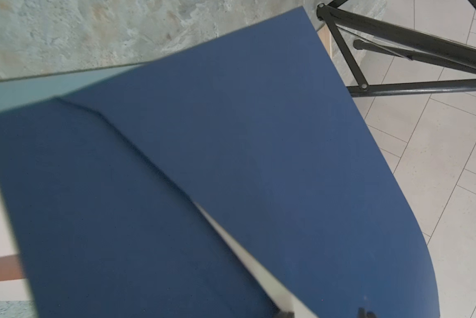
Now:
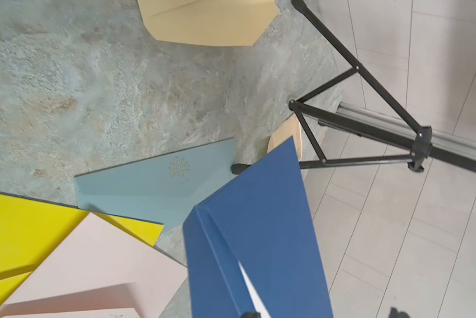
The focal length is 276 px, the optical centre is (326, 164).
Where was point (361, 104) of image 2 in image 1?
[408, 25]
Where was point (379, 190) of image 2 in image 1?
[423, 134]
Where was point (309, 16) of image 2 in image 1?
out of view
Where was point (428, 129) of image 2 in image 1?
out of view
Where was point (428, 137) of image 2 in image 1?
out of view
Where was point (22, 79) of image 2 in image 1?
out of view
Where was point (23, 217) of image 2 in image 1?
out of view
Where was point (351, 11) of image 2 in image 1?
out of view
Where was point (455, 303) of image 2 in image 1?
out of view
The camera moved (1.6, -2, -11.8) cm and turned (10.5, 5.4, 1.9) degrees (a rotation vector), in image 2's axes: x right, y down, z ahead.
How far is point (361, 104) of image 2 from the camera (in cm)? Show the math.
Same point in image 1: (408, 25)
Lens distortion: small, but non-square pixels can throw off triangulation
Depth ≈ 81.8 cm
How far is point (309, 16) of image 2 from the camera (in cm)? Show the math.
Same point in image 1: out of view, so can't triangulate
Depth ≈ 46.8 cm
